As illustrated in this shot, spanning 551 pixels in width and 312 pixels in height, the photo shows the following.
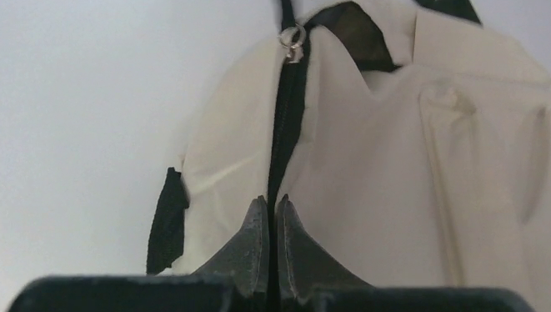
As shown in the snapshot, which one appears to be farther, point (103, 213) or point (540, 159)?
point (540, 159)

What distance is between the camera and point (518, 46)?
14.33 inches

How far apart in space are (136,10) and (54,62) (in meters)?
0.072

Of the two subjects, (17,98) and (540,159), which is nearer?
(17,98)

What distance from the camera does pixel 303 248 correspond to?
0.093m

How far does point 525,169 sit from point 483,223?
87 millimetres

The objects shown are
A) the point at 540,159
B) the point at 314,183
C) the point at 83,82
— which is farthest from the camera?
the point at 540,159

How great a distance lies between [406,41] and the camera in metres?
0.318

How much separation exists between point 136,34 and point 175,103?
0.060 metres

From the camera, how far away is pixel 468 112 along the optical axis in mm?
292

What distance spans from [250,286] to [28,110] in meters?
0.238

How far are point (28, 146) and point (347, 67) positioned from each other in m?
0.214

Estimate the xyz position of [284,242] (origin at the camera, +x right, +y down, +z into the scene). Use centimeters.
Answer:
(0.2, 2.3, 9.6)

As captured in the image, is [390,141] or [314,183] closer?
[314,183]

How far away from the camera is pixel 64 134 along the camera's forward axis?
9.49 inches

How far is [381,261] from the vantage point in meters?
0.233

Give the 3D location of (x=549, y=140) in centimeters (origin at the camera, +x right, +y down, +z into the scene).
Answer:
(23.9, -1.3, 30.8)

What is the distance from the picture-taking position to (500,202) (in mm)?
247

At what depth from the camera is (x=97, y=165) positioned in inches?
9.60

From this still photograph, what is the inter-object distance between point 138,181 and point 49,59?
0.103 m

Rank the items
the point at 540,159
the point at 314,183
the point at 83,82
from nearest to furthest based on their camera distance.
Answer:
the point at 314,183
the point at 83,82
the point at 540,159

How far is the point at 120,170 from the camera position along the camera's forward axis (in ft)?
0.814

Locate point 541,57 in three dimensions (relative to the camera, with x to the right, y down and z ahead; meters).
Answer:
(0.331, -0.122, 0.444)
